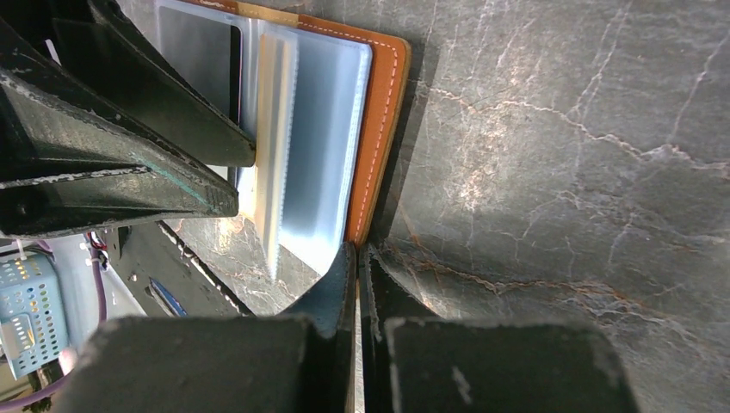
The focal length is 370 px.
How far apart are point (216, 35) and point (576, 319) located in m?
0.182

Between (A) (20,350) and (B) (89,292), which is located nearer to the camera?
(B) (89,292)

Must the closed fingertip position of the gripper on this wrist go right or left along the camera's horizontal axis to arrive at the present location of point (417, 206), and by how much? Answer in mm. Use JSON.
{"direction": "right", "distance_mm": 21}

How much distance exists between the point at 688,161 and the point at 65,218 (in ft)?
0.645

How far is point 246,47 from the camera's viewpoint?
160 millimetres

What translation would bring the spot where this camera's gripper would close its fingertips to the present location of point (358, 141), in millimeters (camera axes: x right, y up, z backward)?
(0, 40, 18)

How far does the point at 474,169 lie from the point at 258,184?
0.331 feet

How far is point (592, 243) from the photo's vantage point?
0.100 metres

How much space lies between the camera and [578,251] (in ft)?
0.336

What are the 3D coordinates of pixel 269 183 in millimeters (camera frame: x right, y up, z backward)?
(-42, 11, -166)

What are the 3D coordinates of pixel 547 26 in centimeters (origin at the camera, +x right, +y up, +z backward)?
(4.8, 4.7, -9.6)

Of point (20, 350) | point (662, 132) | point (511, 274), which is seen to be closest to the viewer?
point (662, 132)

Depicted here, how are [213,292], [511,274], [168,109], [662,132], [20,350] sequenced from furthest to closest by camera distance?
[20,350]
[213,292]
[168,109]
[511,274]
[662,132]

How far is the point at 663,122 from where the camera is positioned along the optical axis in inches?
3.34

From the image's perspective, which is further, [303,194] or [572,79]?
[303,194]

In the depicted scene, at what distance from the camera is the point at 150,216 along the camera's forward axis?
14.6cm

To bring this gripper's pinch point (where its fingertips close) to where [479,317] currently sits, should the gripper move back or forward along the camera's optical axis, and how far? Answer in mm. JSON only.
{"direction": "back", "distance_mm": 23}

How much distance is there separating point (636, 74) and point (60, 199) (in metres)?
0.190

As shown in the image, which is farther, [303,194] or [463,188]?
[303,194]

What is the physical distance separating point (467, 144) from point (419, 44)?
36mm

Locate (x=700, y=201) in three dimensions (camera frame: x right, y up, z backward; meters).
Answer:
(0.076, 0.001, -0.084)

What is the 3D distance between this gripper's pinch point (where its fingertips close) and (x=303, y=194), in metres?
0.032

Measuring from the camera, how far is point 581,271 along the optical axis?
10.3cm

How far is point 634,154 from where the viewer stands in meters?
0.090

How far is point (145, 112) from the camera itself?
165 mm

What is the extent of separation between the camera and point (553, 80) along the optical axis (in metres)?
0.097

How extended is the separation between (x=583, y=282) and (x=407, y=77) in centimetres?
8.1
